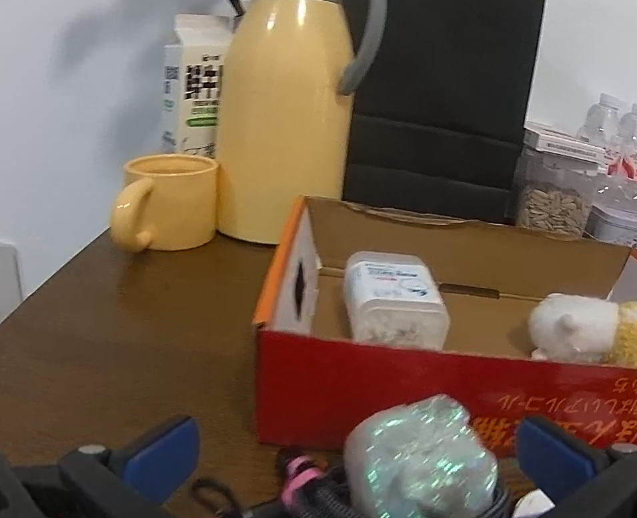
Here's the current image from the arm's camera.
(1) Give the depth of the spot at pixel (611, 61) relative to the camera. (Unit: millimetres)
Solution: 636 mm
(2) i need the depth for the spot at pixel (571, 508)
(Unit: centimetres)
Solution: 6.7 cm
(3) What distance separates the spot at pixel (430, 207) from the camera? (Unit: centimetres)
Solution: 62.9 cm
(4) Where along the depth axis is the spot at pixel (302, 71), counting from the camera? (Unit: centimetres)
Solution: 44.9 cm
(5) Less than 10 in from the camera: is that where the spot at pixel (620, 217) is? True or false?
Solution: False
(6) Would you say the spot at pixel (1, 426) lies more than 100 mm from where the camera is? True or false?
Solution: True
